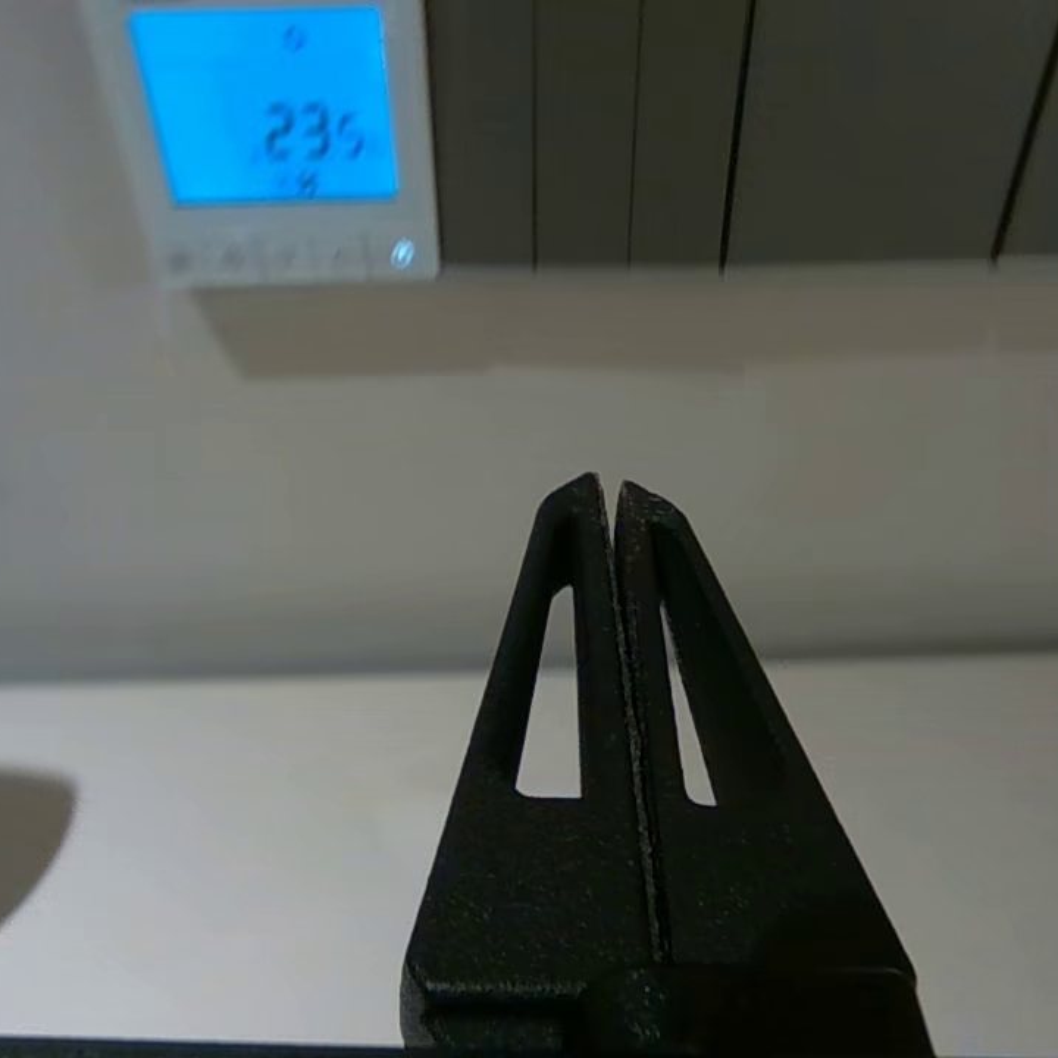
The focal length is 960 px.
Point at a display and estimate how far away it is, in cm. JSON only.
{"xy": [259, 75], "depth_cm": 25.5}
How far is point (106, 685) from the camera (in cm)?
44.3
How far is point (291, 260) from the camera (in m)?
0.289
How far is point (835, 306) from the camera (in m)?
0.323
